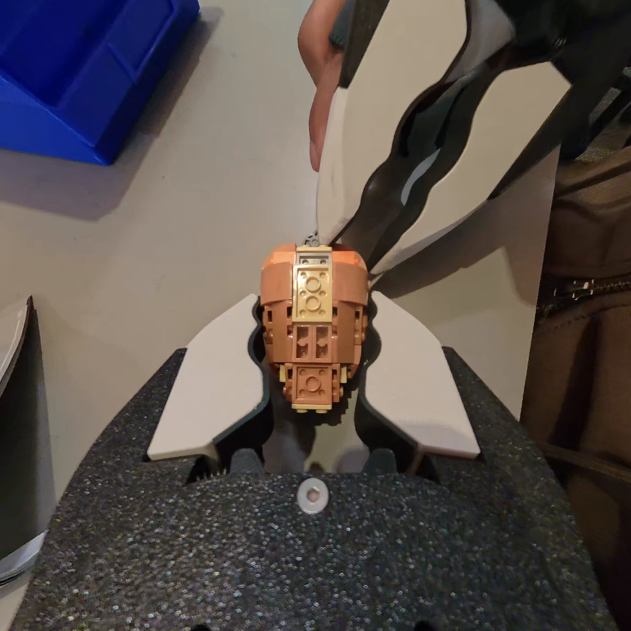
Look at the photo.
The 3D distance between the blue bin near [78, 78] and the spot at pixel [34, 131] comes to 6 cm.
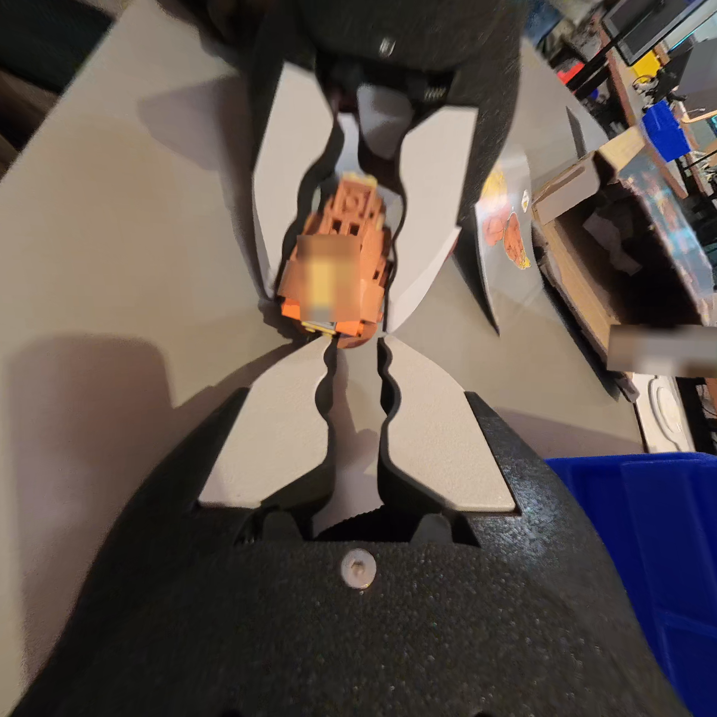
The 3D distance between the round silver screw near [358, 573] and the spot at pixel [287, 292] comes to 11 cm.
